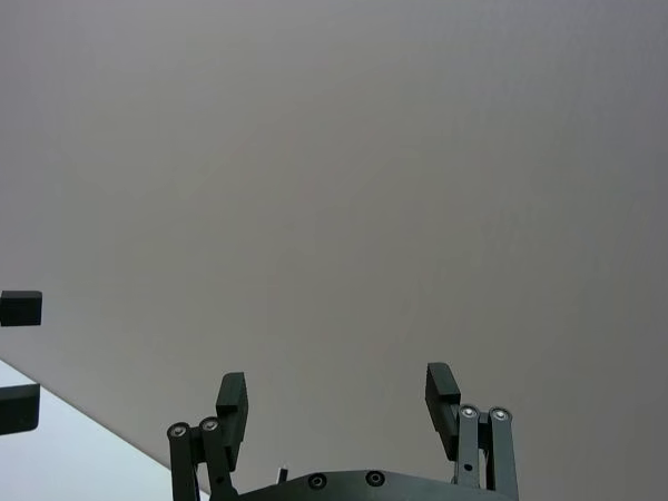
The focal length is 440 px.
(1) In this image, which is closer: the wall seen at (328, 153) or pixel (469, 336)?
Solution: Pixel (469, 336)
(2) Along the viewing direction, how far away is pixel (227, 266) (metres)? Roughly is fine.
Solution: 0.37 m
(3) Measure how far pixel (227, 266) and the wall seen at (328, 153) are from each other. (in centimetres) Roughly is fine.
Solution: 13 cm
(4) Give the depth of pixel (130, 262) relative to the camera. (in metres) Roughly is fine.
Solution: 0.43 m
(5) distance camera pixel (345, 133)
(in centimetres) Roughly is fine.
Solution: 32 cm
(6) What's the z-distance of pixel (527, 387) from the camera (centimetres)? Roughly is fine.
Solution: 27 cm
